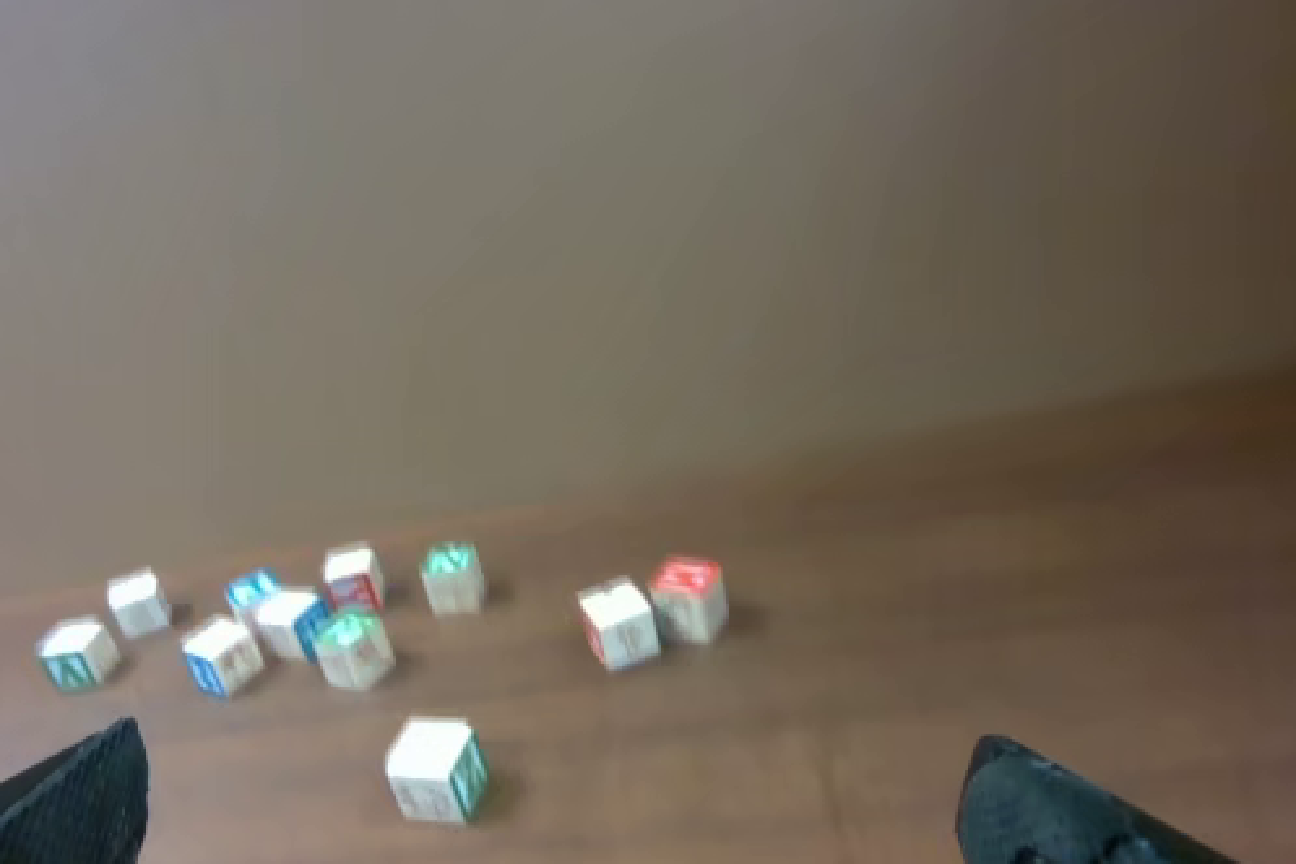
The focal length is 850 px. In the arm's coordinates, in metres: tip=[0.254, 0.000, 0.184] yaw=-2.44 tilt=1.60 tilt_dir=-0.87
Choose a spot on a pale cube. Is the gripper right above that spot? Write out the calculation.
Pale cube: pixel (685, 586)
Going straight down, the gripper lands: below the picture
Offset right in the picture ≈ 0.032 m
Offset up in the picture ≈ 0.304 m
Picture right, in the arm's axes = (cos(yaw), sin(yaw)) = (cos(-2.44), sin(-2.44)) = (-0.764, -0.645)
Picture up, in the arm's axes = (-sin(yaw), cos(yaw)) = (0.645, -0.764)
Move = offset right * picture right + offset up * picture up = 0.032 * (-0.764, -0.645) + 0.304 * (0.645, -0.764) = (0.172, -0.253) m
New position = tip + move = (0.254, 0.000) + (0.172, -0.253) = (0.426, -0.253) m
Distance to move = sqrt(0.172^2 + (-0.253)^2) = 0.306 m
Lined up (within 0.02 m)? 0.306 >= 0.02, so no
